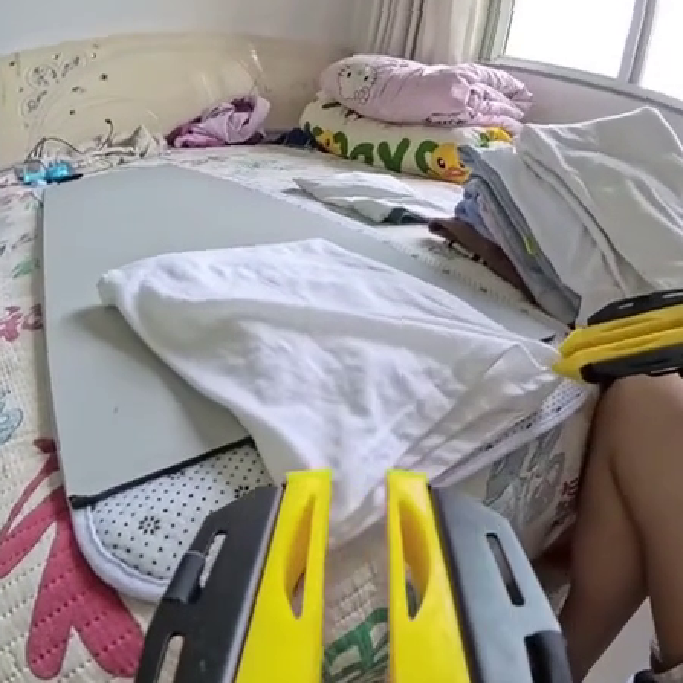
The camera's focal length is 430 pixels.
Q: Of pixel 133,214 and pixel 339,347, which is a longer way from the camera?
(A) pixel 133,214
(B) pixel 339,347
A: (A) pixel 133,214
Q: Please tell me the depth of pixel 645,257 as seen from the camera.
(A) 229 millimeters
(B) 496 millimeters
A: (B) 496 millimeters
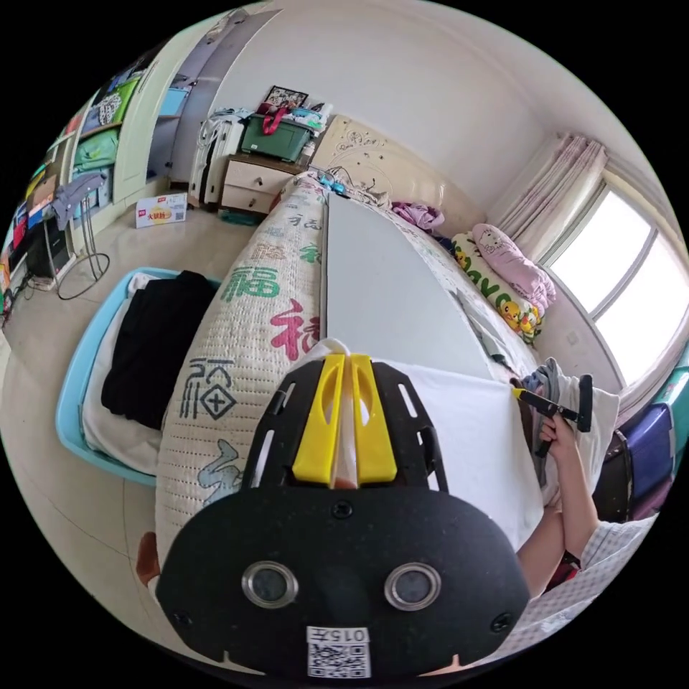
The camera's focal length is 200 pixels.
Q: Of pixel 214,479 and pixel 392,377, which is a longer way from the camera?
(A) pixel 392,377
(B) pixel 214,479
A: (B) pixel 214,479
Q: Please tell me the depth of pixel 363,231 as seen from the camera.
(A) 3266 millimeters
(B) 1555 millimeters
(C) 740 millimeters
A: (C) 740 millimeters
